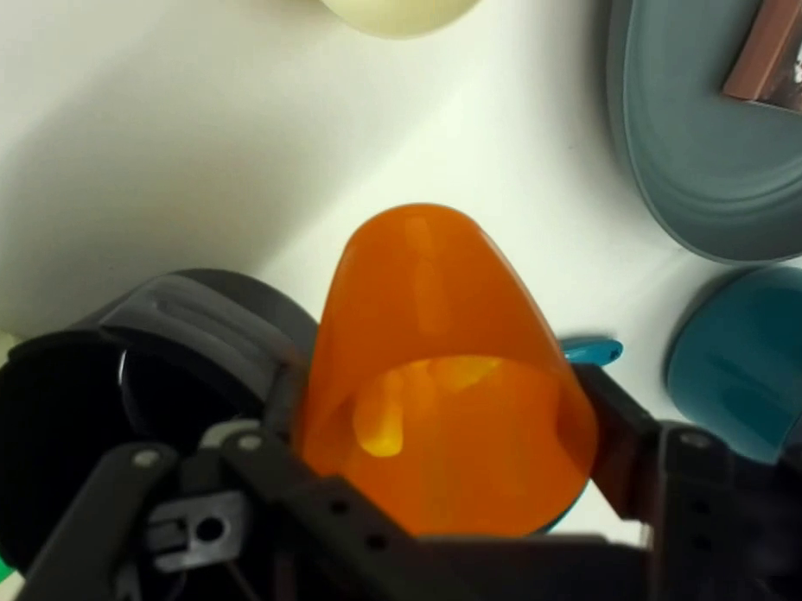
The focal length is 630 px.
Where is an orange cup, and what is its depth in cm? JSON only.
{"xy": [429, 294], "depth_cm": 15.2}
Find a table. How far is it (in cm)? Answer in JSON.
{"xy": [490, 150], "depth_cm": 27.6}
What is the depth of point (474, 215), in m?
0.29
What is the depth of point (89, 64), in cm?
21.2
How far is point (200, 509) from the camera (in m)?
0.11
